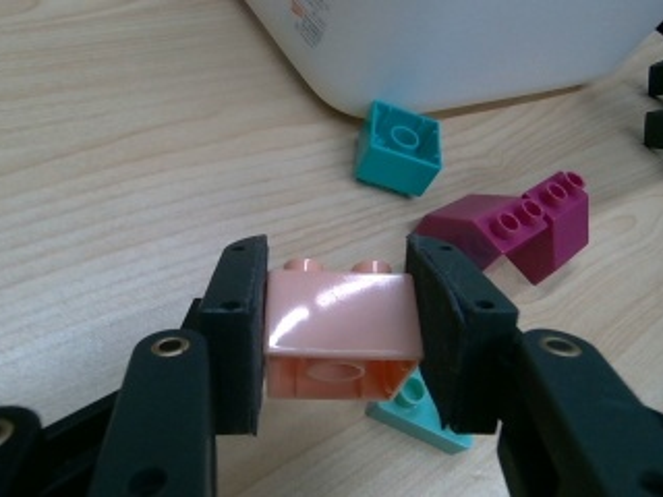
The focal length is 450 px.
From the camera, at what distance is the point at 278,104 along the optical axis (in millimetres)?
214

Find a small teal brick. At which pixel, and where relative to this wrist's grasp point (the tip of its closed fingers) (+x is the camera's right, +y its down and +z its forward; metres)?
(398,148), offset (0.028, -0.049, 0.079)

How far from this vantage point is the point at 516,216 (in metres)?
0.177

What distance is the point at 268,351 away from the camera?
0.283ft

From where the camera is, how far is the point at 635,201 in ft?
0.877

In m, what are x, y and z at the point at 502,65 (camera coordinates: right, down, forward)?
(0.084, -0.091, 0.229)

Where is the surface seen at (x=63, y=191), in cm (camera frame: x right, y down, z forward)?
(-9.5, -2.0, 15.0)

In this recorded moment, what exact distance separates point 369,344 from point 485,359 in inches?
0.86

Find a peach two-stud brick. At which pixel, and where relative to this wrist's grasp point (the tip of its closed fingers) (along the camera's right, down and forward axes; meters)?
[340, 336], offset (0.001, 0.011, -0.024)

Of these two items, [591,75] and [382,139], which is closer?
[382,139]

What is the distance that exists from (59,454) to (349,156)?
0.173 metres

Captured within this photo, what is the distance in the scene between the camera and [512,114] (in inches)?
10.96

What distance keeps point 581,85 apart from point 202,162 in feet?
0.942

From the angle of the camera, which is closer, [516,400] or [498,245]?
[516,400]

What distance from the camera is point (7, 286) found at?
12.7cm

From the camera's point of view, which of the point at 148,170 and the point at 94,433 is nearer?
the point at 94,433

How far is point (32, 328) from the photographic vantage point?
123mm

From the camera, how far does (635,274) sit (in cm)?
23.0

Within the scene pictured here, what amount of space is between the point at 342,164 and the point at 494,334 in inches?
5.56
